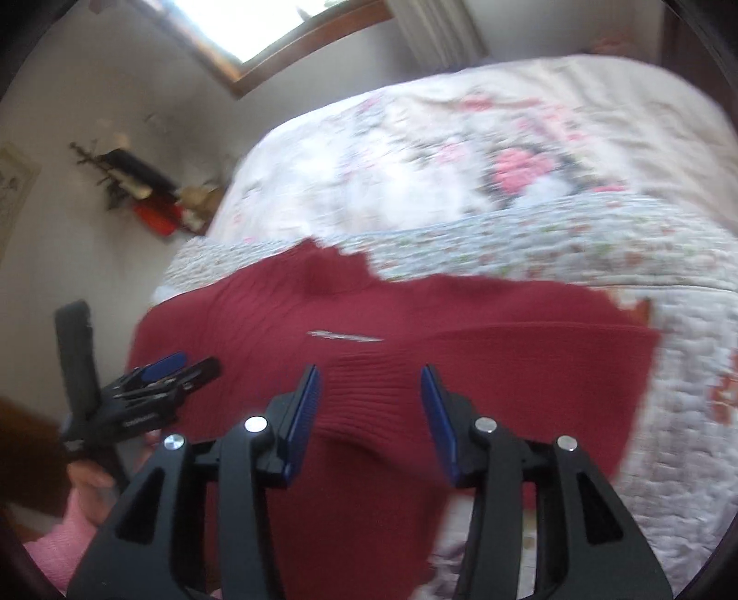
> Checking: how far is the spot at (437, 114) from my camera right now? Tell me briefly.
Close to 656 mm.
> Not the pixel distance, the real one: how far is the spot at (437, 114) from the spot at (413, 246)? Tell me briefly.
Roughly 539 mm in a straight line.
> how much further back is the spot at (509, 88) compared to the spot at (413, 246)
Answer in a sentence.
It's 135 mm farther away.
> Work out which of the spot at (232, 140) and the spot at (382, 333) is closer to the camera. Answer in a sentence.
The spot at (382, 333) is the nearer one.
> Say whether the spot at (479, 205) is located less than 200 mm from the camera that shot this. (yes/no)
No
